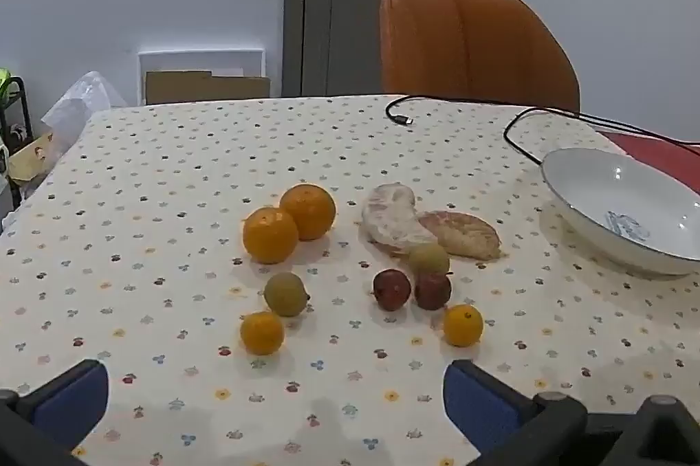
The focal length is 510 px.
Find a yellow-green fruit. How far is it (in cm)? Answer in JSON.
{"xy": [285, 294], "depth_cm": 30.3}
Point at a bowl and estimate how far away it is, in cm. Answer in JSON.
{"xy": [637, 214], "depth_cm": 42.1}
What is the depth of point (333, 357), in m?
0.284
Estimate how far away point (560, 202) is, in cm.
37.6
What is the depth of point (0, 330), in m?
0.290
